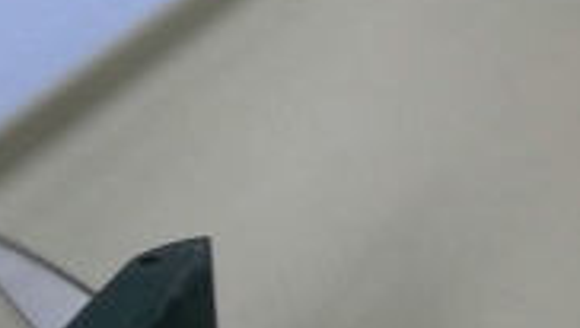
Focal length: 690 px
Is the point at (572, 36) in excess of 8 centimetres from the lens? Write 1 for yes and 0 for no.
1
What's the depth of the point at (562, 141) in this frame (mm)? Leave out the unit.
187
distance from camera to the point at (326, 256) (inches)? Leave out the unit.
6.7
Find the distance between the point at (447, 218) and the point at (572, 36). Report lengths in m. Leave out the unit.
0.075
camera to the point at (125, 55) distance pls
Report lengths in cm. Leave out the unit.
18.5
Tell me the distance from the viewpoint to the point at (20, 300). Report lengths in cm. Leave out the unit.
16.1
